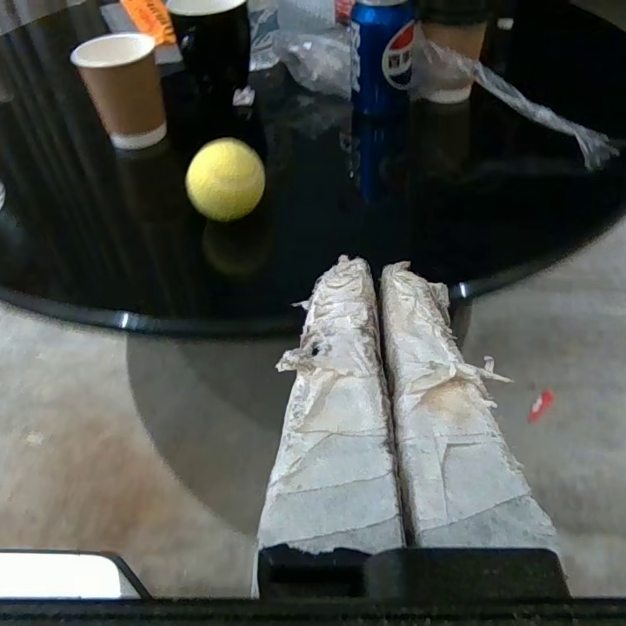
The width of the fuzzy yellow-green tennis ball is 68 millimeters.
